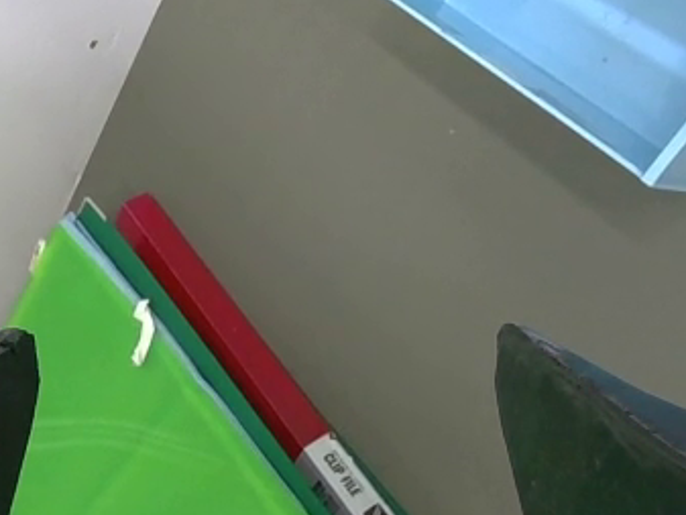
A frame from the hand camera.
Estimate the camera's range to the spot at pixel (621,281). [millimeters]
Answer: 361 millimeters.
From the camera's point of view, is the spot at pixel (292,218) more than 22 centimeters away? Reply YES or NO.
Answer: YES.
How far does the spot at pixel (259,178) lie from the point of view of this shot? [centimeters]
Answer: 50 centimeters.
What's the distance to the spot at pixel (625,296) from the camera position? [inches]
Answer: 14 inches.
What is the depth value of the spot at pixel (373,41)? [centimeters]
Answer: 45 centimeters.
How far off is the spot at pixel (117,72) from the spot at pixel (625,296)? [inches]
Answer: 15 inches.
